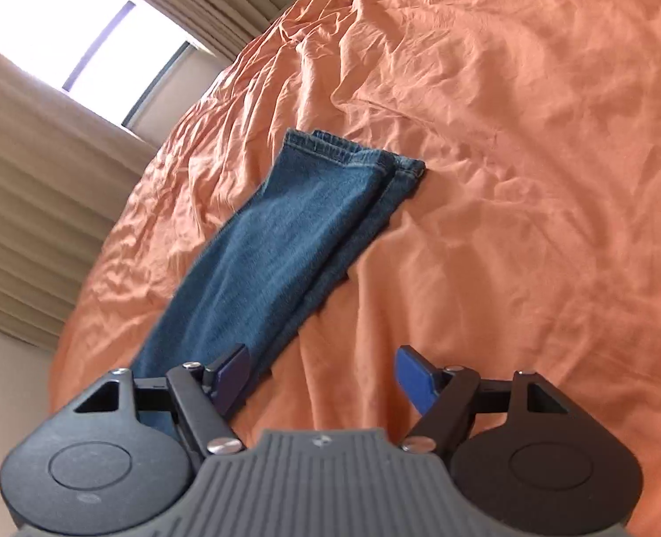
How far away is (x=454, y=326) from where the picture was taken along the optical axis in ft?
0.552

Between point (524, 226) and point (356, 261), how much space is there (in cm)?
11.9

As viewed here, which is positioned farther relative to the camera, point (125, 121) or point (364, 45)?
point (125, 121)

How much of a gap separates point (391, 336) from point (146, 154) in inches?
64.85

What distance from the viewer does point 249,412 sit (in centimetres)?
24.0

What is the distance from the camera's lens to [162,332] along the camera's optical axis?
356mm

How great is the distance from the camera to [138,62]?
1.279 m

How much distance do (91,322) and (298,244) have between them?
0.762 m

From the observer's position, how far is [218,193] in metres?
0.435

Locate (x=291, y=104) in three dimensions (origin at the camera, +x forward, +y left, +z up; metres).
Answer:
(0.439, 0.057, 0.241)

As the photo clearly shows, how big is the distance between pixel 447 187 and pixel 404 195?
0.106ft

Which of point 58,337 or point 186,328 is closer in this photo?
point 186,328

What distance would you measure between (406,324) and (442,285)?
0.031 m

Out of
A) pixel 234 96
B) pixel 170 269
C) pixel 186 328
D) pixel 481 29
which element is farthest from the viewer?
pixel 234 96

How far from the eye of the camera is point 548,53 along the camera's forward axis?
0.185m

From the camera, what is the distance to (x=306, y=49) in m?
0.465

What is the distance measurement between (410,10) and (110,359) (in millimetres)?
746

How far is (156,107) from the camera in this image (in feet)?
4.537

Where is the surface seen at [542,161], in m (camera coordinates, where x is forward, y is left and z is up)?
(0.175, -0.138, 0.070)

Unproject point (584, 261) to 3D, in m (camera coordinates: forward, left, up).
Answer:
(0.141, -0.139, 0.004)

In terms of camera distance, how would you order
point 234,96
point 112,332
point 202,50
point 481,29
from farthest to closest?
point 202,50 → point 234,96 → point 112,332 → point 481,29

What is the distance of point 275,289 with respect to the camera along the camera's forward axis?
26.4 centimetres

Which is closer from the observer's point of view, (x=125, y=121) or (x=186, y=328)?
(x=186, y=328)
